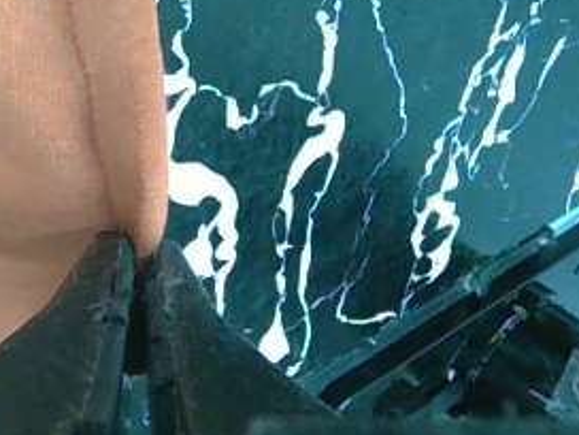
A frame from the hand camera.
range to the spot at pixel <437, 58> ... 11.2 inches.
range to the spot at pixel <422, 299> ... 14.2 inches.
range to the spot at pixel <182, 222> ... 9.5 inches.
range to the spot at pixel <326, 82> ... 9.9 inches.
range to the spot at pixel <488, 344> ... 15.3 inches.
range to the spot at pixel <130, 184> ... 5.9 inches.
